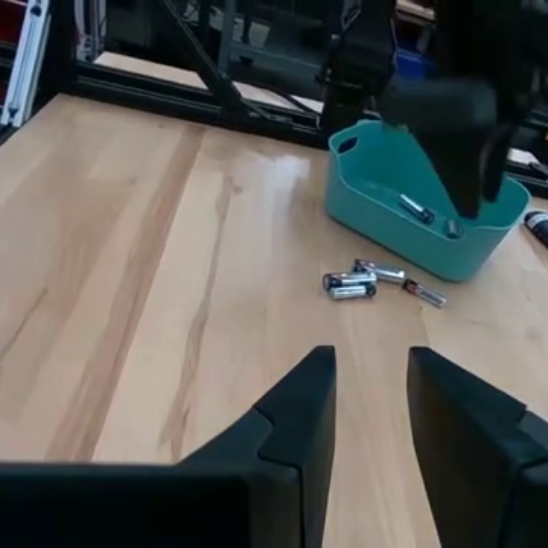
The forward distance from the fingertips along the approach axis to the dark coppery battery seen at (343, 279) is 0.32 m.
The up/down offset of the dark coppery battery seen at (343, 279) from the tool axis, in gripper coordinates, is 0.10 m down.
